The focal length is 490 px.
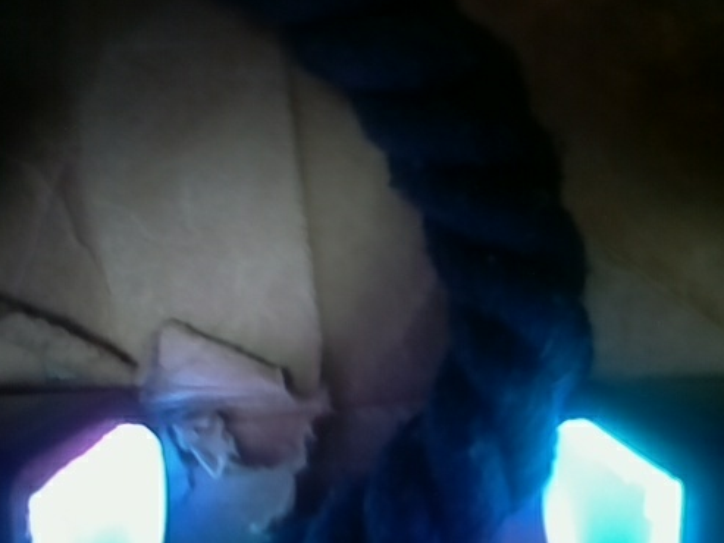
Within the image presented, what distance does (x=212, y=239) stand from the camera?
63mm

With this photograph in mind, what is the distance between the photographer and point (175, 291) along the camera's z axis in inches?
2.46

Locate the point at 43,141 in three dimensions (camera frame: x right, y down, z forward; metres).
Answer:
(-0.043, -0.017, 0.061)

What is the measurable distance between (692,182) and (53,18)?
0.294 feet

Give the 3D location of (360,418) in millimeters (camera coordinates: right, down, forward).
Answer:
(0, 19, 63)

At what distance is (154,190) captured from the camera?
6.2cm

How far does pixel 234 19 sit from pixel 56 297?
44 millimetres

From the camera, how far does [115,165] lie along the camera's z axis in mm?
62

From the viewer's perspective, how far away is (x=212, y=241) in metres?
0.063

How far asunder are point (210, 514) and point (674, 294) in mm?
69

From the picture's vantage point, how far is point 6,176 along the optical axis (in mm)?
60

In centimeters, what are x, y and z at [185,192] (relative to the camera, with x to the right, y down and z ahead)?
(-2.3, -1.0, 6.2)

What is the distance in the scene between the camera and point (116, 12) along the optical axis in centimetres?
6.1

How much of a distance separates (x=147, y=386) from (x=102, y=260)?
18 mm

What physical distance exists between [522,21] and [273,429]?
61mm

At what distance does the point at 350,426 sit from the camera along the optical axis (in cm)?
6.3

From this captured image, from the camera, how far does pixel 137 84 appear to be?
0.202ft
